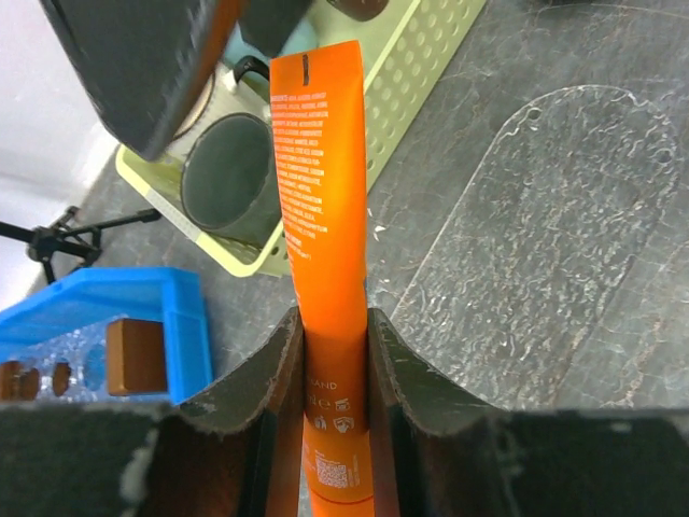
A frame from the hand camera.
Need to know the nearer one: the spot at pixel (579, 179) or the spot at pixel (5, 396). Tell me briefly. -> Looks like the spot at pixel (579, 179).
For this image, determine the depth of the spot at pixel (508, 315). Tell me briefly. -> Roughly 12.1 inches.
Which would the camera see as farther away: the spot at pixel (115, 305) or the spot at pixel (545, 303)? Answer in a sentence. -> The spot at pixel (115, 305) is more distant.
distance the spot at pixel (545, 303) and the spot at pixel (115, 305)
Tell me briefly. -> approx 13.4 inches
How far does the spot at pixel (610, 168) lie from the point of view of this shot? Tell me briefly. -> Roughly 11.6 inches.
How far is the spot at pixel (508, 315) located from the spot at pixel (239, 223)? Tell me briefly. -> Roughly 7.5 inches in a straight line.
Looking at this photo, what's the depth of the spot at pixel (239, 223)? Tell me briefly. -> Approximately 12.7 inches.
